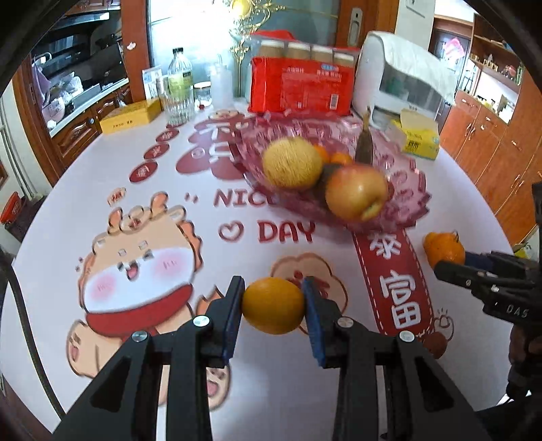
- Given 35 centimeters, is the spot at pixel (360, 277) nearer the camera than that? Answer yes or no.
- Yes
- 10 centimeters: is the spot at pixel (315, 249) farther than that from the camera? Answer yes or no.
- Yes
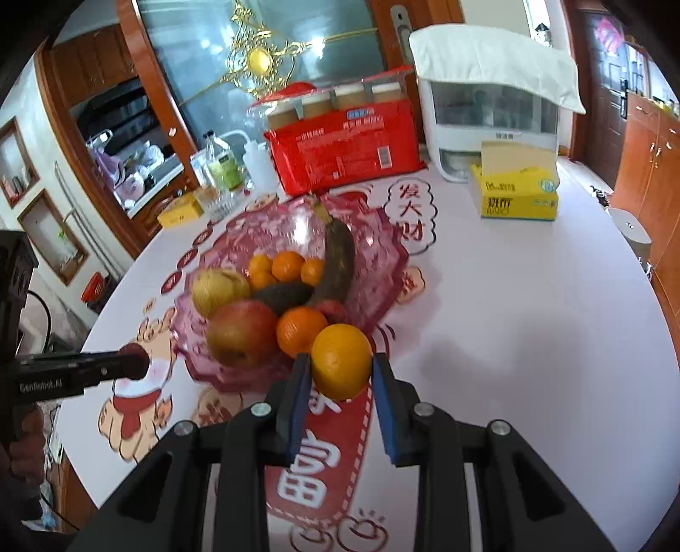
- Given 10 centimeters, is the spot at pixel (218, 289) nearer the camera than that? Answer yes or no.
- No
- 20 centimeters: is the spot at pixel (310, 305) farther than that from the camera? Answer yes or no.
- Yes
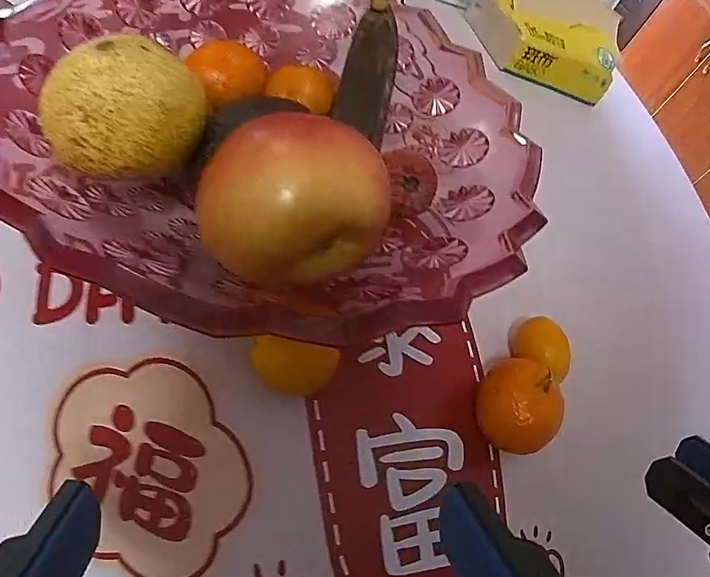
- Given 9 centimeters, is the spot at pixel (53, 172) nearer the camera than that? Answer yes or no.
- No
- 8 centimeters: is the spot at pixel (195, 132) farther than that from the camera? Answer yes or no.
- Yes
